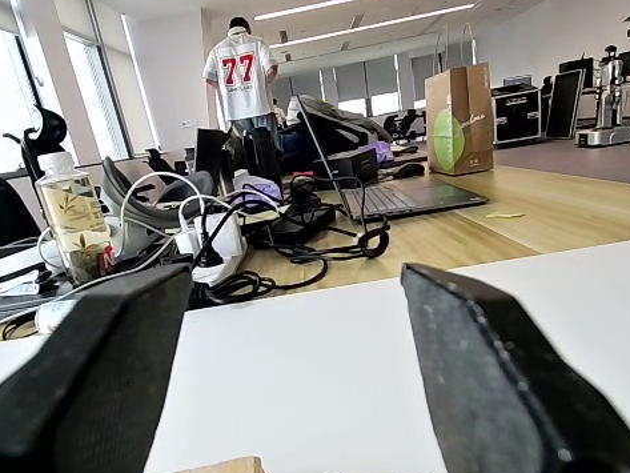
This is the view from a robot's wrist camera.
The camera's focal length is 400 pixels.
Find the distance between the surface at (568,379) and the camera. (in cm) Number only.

5.9

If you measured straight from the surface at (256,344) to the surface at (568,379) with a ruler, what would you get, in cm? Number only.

31.8

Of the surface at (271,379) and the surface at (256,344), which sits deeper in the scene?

surface at (256,344)

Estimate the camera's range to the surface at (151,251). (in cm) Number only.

64.2

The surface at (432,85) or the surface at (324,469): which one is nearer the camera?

surface at (324,469)

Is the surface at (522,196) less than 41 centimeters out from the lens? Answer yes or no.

No.

